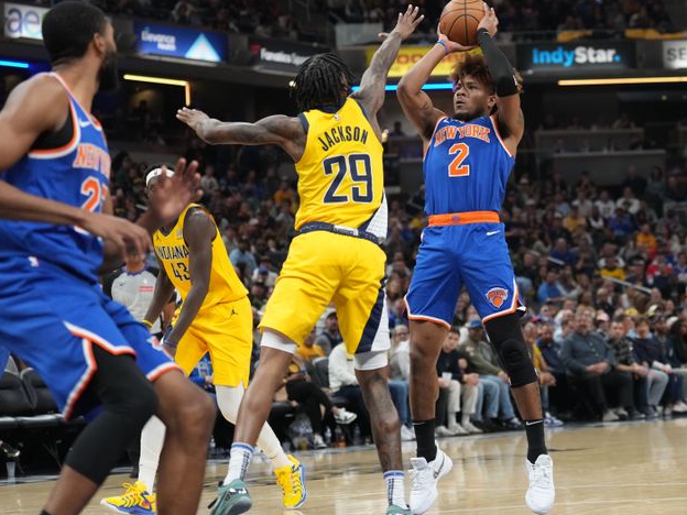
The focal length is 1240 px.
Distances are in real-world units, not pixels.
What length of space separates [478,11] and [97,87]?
3.13 m

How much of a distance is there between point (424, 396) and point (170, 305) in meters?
3.73

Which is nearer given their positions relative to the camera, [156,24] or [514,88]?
[514,88]

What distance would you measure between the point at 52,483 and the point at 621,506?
5.39 metres

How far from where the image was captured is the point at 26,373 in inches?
465

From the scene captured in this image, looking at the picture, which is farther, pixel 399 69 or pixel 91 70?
pixel 399 69

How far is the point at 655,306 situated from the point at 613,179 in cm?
1351

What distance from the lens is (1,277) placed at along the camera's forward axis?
3.84 metres

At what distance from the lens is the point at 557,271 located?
21.3 m

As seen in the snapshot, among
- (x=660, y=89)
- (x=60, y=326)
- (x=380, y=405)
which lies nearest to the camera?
(x=60, y=326)

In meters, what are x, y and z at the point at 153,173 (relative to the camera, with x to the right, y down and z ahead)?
(-1.12, -0.50, 7.34)

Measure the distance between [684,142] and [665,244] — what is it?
887 cm

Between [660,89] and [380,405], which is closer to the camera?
[380,405]

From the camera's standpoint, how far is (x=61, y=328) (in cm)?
376

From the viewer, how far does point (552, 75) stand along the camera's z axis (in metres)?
30.0

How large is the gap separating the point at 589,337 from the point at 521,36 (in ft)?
51.7

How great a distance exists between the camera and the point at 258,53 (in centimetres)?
2715

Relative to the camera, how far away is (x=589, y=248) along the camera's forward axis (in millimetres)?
22928

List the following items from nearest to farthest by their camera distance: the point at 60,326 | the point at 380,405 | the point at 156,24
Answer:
1. the point at 60,326
2. the point at 380,405
3. the point at 156,24

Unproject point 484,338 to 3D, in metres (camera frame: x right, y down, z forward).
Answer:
(1.75, 1.00, 15.31)

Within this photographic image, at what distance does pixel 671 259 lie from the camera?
2382 cm

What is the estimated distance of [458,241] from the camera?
6331mm

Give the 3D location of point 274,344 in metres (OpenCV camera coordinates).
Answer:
(-0.32, 0.40, 5.76)
